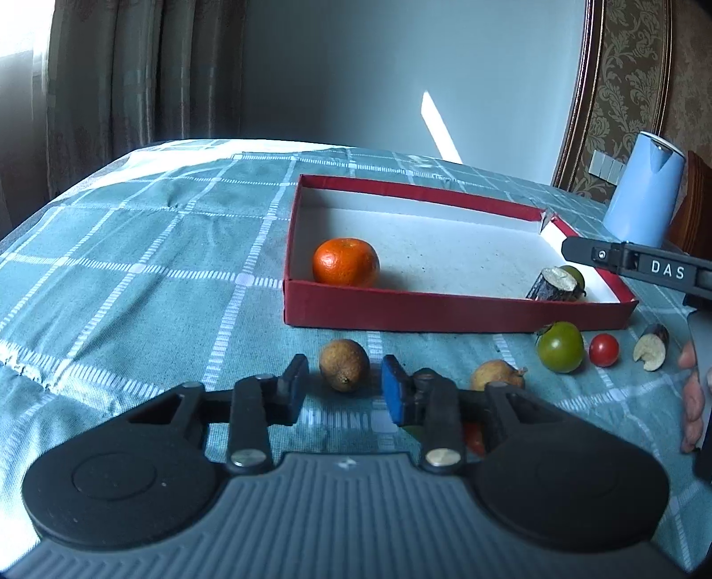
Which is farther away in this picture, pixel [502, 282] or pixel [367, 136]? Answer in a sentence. Depth comparison of pixel [502, 282] and pixel [367, 136]: the farther is pixel [367, 136].
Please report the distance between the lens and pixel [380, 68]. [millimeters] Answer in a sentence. The distance from the camera to pixel [380, 68] is 979 millimeters.
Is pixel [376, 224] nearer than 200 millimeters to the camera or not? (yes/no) no
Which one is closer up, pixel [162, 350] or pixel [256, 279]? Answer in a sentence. When pixel [162, 350] and pixel [256, 279] are compared by distance to the camera, the closer is pixel [162, 350].
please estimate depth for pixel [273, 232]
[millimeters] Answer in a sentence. From where the picture was taken, pixel [273, 232] is about 290 millimeters away.
